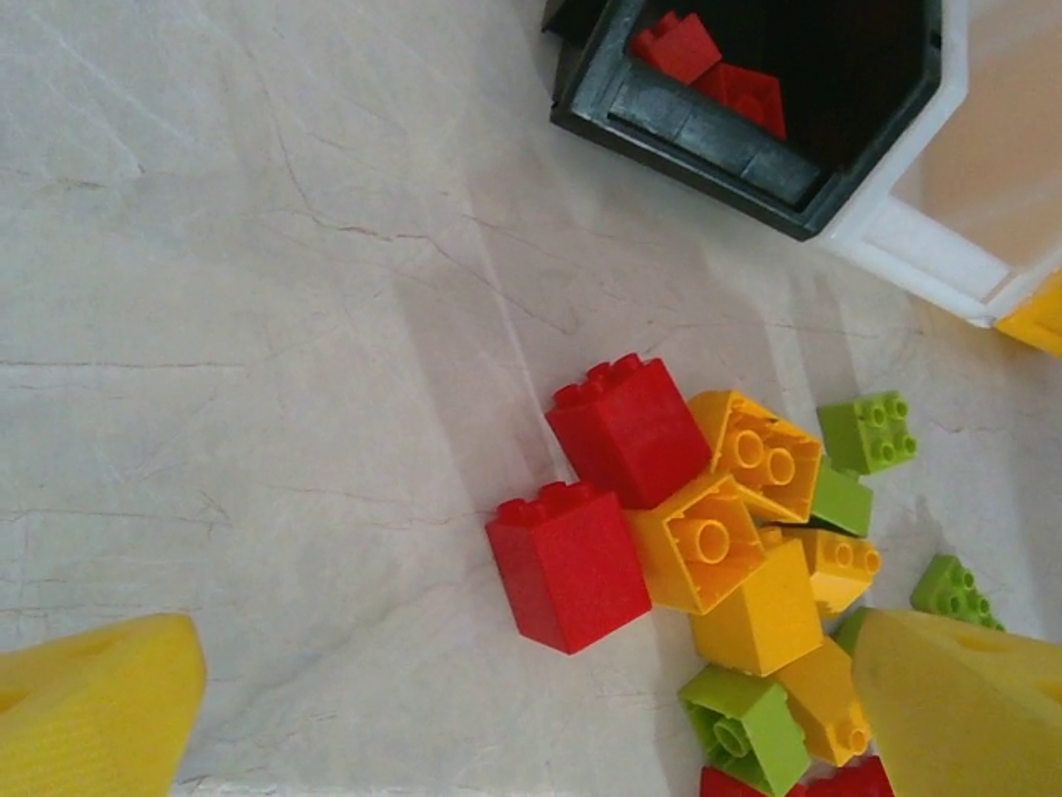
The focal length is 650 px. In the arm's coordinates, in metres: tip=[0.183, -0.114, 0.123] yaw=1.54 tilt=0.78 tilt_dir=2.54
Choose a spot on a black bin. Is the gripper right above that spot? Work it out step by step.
Black bin: at (697, 133)
Where the gripper would land: (344, 583)
Offset right in the image: about 0.103 m
Offset up in the image: about 0.148 m
Image right, in the arm's axes = (cos(yaw), sin(yaw)) = (cos(1.54), sin(1.54)) = (0.031, 1.000)
Image up, in the arm's axes = (-sin(yaw), cos(yaw)) = (-1.000, 0.031)
Move = offset right * image right + offset up * image up = 0.103 * (0.031, 1.000) + 0.148 * (-1.000, 0.031) = (-0.145, 0.108) m
New position = tip + move = (0.183, -0.114) + (-0.145, 0.108) = (0.038, -0.006) m
Length of the move = sqrt((-0.145)^2 + 0.108^2) = 0.181 m
Lined up (within 0.02 m)? 0.181 >= 0.02, so no
